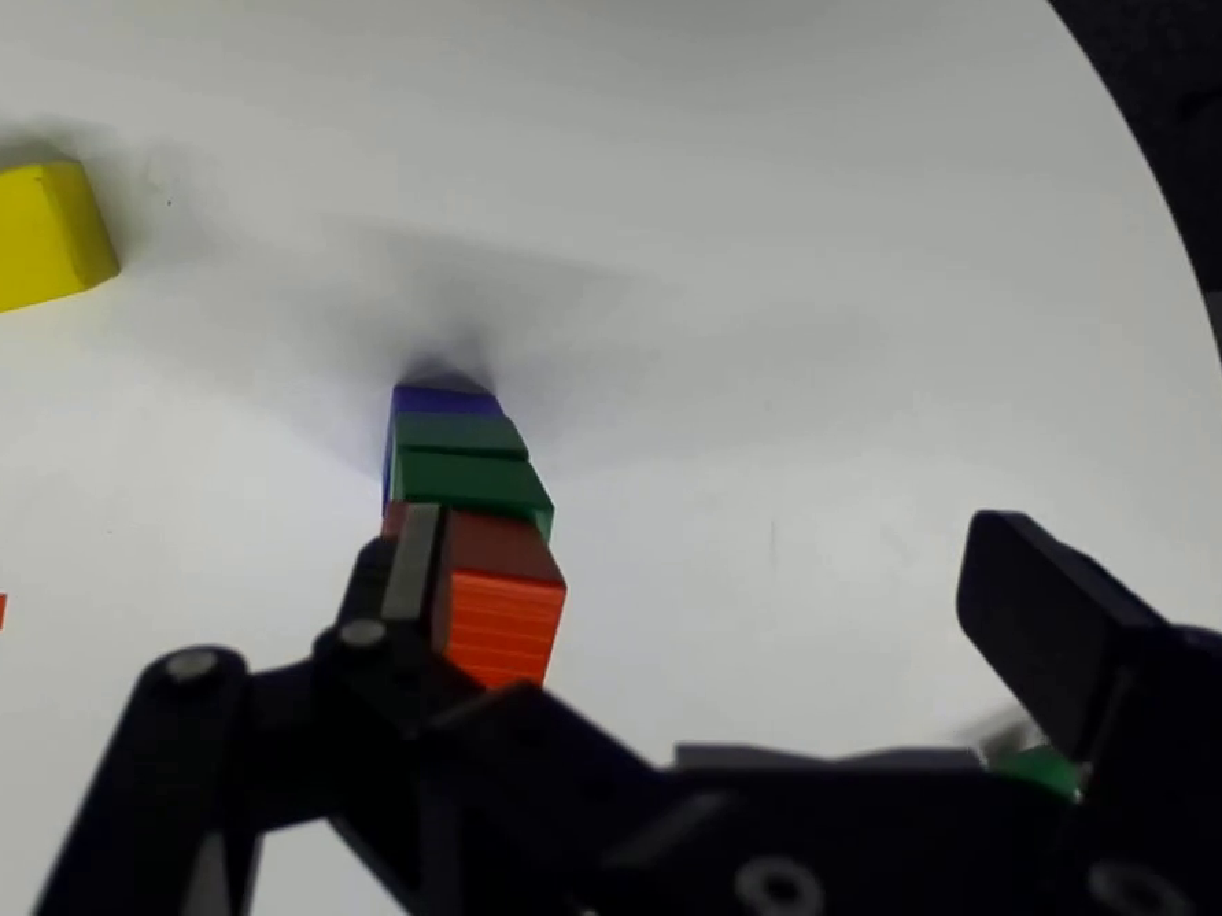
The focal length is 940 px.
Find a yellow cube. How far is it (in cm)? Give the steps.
Pixel: (8, 221)
Endpoints: (0, 174), (32, 304)
Size in pixels = √((32 − 0)² + (304 − 174)²) = 134 px
True size ≈ 4.9 cm
Distance from the camera = focal length × true size ÷ size in pixels = 940 × 4.9 ÷ 134 = 34.4 cm
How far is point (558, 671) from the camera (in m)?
0.491
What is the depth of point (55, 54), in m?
0.385
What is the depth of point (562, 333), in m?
0.445
